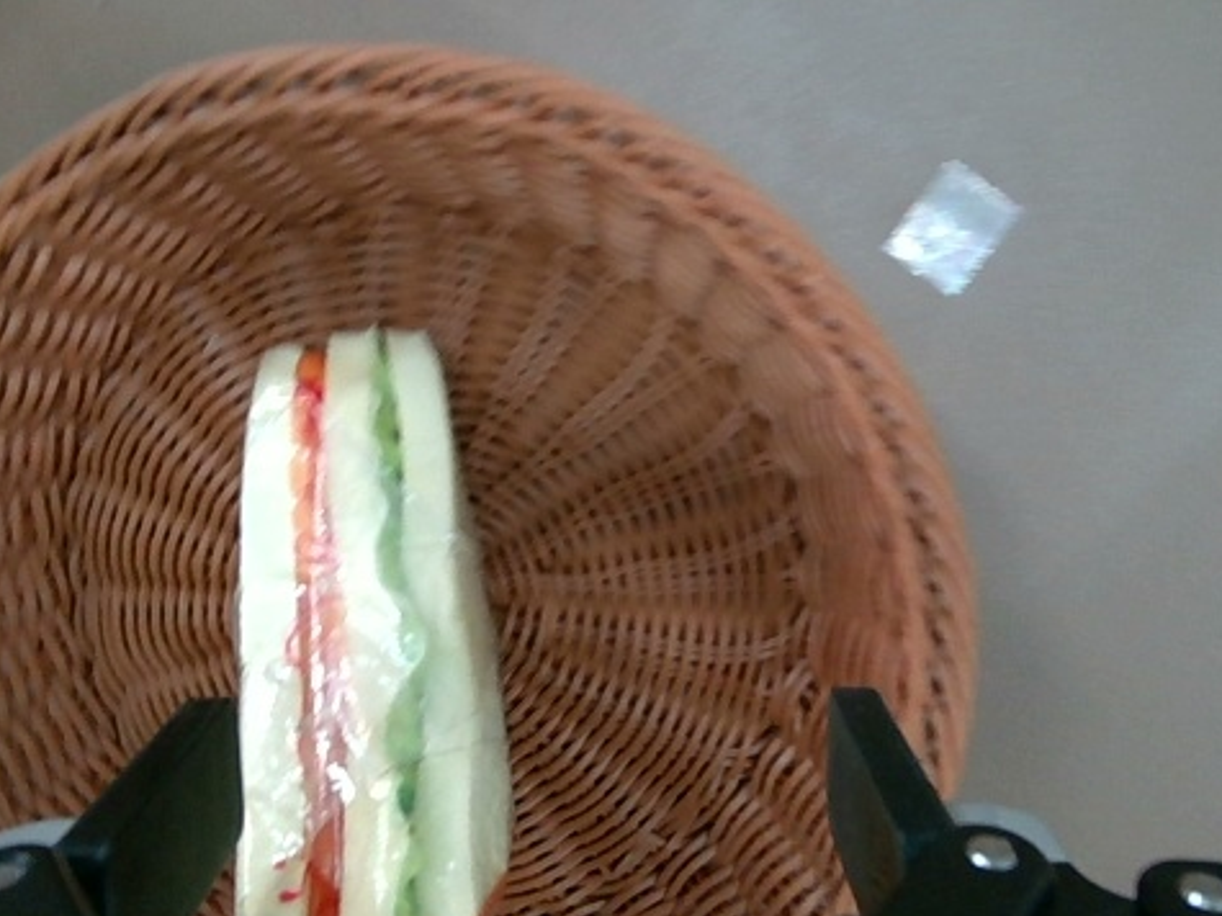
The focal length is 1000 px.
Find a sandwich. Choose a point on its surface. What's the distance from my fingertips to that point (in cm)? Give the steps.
Where the fingertips would meet: at (528, 661), depth ≈ 16.3 cm
Sandwich: at (358, 665), depth ≈ 21.3 cm
Forward = object depth − fingertip depth = 21.3 − 16.3 = 5.0 cm
Right of the fingertips ≈ -4.0 cm
Down from the fingertips ≈ 1.7 cm
Straight-line distance = √(forward² + right² + down²) = √(5.0² + (-4.0)² + 1.7²) = 6.6 cm
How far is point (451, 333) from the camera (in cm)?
27.9
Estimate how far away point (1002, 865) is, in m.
0.098
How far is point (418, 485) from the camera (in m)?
0.239
